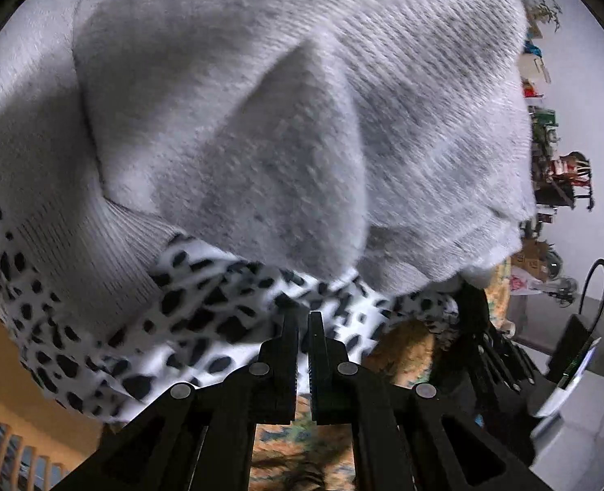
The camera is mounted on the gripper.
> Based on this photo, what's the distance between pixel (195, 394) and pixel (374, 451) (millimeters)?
About 51 mm apart.
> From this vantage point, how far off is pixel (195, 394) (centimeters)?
Its depth is about 5.9 cm.
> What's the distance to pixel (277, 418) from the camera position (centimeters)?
It's roughly 6.0 cm from the lens.
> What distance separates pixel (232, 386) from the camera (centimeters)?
6.3 cm or so.
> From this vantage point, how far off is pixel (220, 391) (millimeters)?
The depth is 64 mm.
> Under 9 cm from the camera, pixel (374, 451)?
yes
